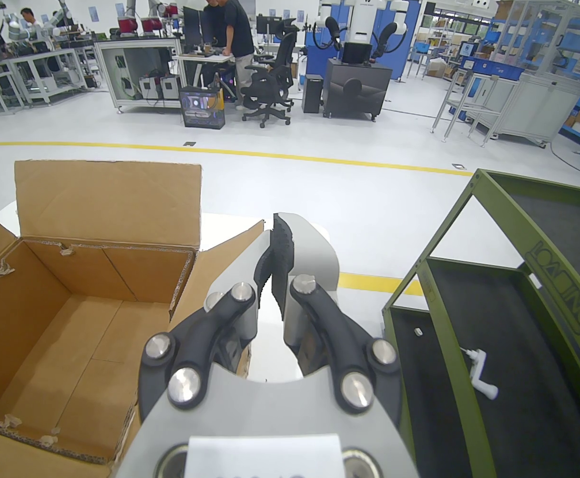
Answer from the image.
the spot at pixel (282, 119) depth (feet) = 10
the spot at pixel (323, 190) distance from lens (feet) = 6
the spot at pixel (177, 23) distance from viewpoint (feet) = 9
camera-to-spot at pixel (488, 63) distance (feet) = 8
